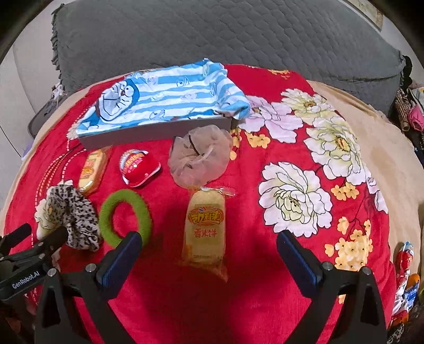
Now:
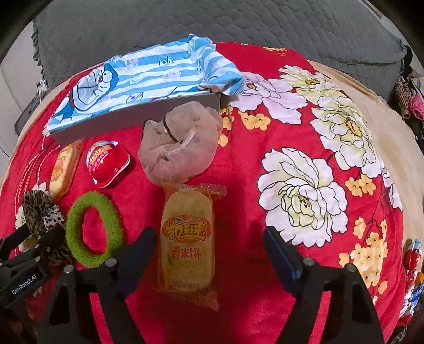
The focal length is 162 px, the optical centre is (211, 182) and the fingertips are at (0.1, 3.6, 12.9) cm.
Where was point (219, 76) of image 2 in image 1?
[231, 103]
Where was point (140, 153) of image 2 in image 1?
[170, 162]
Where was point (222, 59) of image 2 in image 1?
[233, 87]
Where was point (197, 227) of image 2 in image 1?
[214, 215]
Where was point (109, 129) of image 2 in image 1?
[135, 139]
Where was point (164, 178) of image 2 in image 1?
[188, 182]
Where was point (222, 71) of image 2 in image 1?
[233, 99]
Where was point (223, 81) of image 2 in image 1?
[234, 108]
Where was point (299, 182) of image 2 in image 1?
[291, 188]
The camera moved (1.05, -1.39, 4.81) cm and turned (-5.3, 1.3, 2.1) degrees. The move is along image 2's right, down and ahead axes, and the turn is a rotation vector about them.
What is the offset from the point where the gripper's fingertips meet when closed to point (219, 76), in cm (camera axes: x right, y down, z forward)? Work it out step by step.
In image 1: (231, 103)
Lens distortion: too large to triangulate
Depth ≈ 15.9 cm
Right of the camera ≈ 0.9 cm
Down from the camera ≈ -12.4 cm
Offset = (right, down, depth) - fingertips = (0.9, -12.4, 15.9) - (0.1, 3.6, 12.9) = (0.8, -16.0, 3.0) cm
Between the fingers? no
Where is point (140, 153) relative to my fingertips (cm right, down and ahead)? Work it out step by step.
In image 1: (170, 162)
Lens distortion: too large to triangulate
Depth ≈ 13.5 cm
Right of the camera ≈ -6.4 cm
Down from the camera ≈ -2.6 cm
Offset = (right, down, depth) - fingertips = (-6.4, -2.6, 13.5) - (0.1, 3.6, 12.9) = (-6.5, -6.2, 0.6) cm
Between the fingers? no
